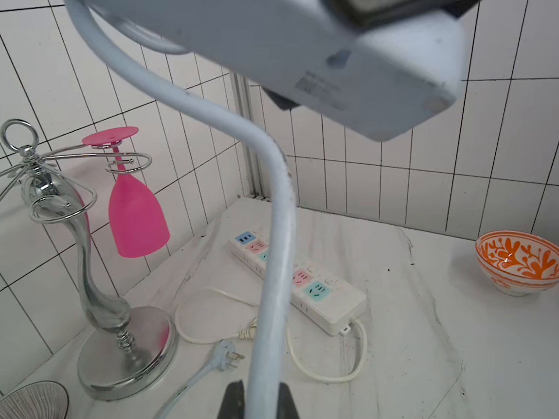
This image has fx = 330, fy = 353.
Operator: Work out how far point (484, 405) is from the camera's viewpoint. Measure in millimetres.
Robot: Approx. 394 mm
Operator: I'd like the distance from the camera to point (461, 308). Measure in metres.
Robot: Approx. 0.51 m
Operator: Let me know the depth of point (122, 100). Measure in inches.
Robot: Approx. 22 in
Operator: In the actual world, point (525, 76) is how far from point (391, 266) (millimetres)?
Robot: Approx. 342 mm
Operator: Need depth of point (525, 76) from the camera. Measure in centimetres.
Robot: Approx. 53 cm
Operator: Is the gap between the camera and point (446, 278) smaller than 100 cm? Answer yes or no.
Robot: Yes
